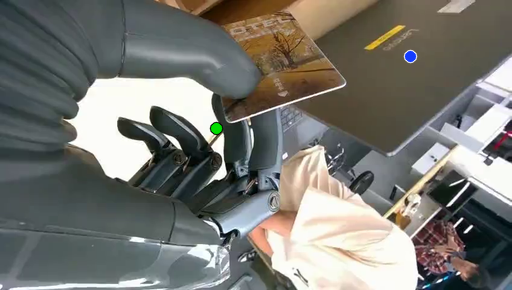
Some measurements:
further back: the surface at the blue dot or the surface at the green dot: surface at the green dot
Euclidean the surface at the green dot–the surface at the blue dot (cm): 30
